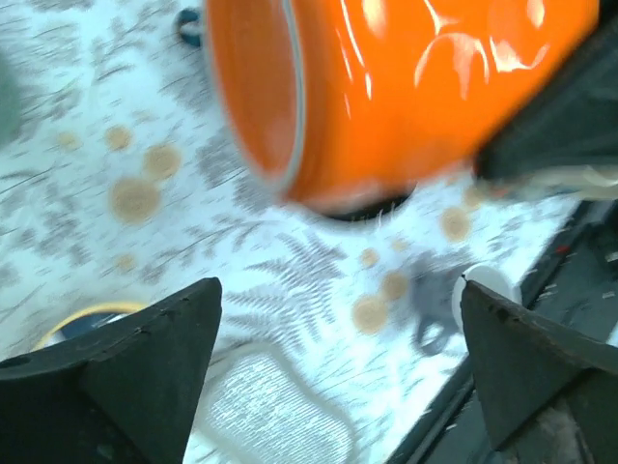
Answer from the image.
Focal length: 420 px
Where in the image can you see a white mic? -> white mic not found
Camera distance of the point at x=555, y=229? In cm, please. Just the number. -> 50.2
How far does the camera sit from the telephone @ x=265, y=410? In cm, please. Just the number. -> not in frame
